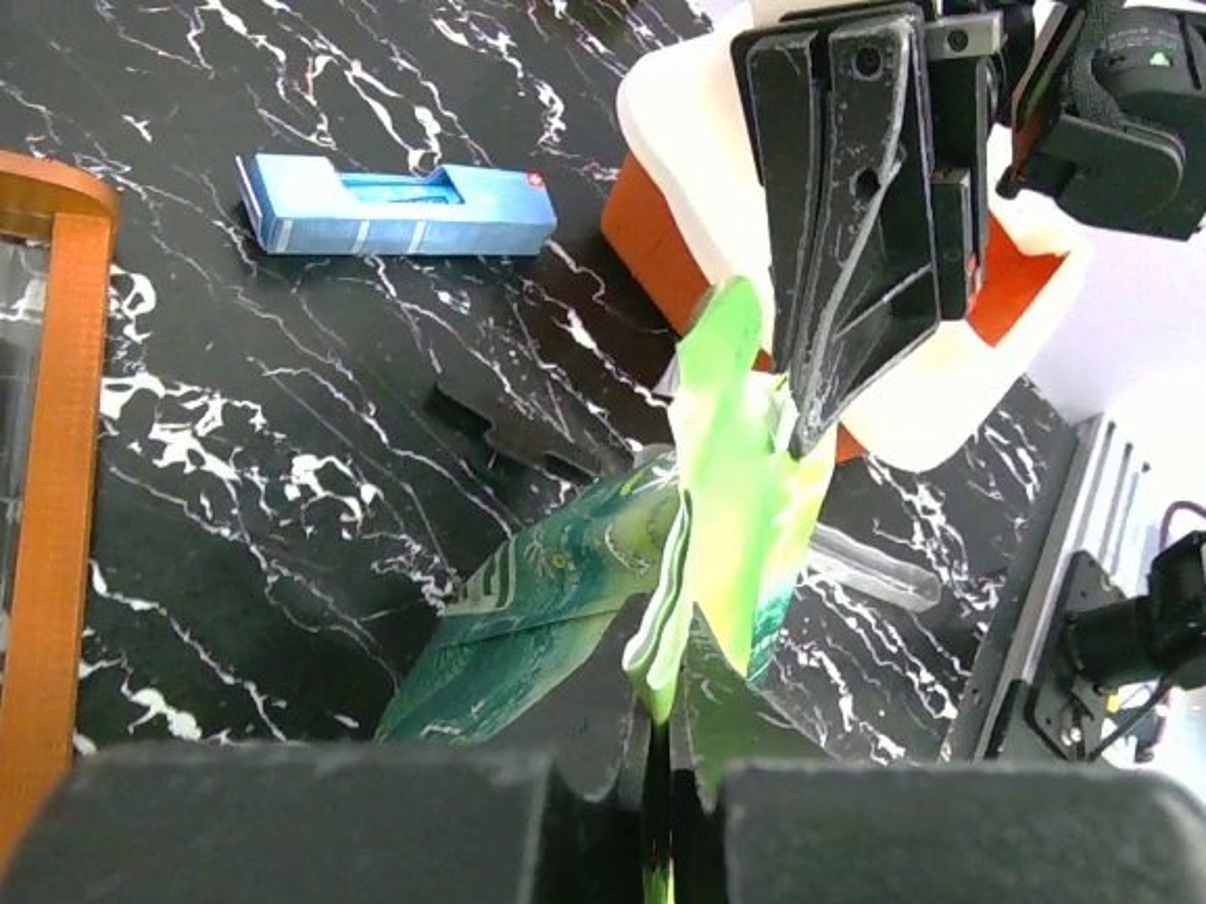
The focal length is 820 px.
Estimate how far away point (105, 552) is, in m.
0.324
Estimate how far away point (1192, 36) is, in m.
0.298
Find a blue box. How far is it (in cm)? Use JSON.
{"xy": [307, 207], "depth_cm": 39.6}
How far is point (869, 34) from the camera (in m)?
0.223
